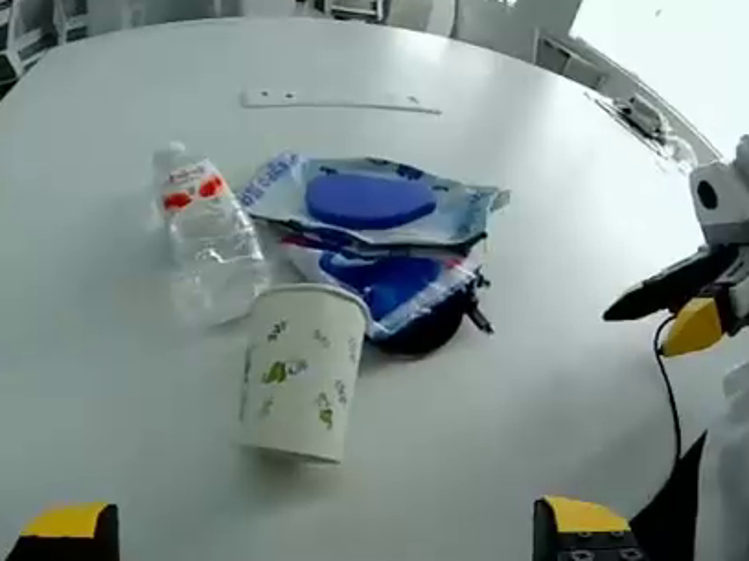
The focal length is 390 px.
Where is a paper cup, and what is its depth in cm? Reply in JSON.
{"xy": [304, 326], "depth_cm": 18.7}
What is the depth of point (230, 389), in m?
0.234
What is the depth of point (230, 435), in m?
0.219
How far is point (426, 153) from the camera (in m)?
0.420
